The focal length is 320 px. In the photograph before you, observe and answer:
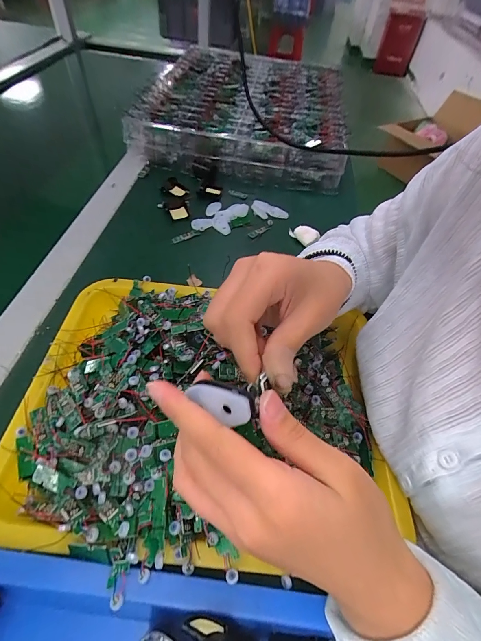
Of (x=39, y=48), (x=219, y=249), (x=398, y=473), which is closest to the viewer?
(x=398, y=473)

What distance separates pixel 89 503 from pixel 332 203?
0.589m

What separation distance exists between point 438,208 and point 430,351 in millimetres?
110

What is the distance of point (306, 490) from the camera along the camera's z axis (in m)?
0.134

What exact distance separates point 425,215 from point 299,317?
15.7cm

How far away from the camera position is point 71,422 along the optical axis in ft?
0.887

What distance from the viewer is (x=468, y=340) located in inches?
8.72

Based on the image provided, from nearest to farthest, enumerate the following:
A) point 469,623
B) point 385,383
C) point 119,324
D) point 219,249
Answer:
1. point 469,623
2. point 385,383
3. point 119,324
4. point 219,249

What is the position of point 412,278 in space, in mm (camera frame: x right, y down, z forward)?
(144, -35, 273)

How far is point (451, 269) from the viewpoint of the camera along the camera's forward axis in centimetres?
24.1

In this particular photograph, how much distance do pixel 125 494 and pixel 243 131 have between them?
606 mm

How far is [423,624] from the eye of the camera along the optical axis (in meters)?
0.140

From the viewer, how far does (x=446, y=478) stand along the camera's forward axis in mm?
210

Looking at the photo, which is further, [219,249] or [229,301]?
[219,249]

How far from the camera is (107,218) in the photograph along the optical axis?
21.09 inches

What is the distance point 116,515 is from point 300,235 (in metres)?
0.418

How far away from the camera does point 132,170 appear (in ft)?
1.927

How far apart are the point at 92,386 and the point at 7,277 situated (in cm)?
135.1

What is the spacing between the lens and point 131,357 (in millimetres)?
289

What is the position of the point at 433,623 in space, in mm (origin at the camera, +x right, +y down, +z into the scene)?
(83, 130, 139)

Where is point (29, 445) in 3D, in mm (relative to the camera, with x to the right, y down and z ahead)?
(-172, 102, 265)

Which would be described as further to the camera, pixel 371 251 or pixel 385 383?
pixel 371 251

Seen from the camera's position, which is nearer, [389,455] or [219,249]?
[389,455]
